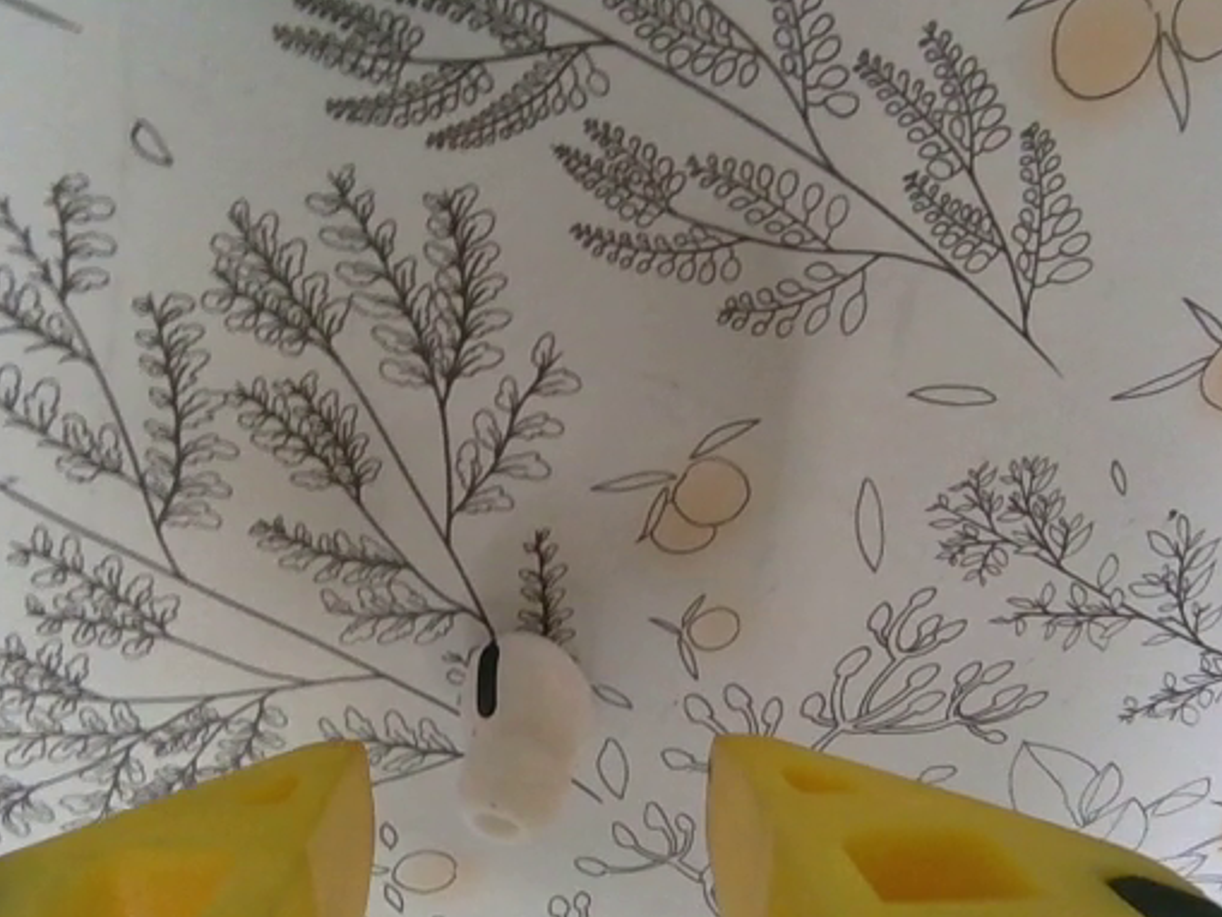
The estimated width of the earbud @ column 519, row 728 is 15 mm.
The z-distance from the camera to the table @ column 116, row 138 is 83 mm.
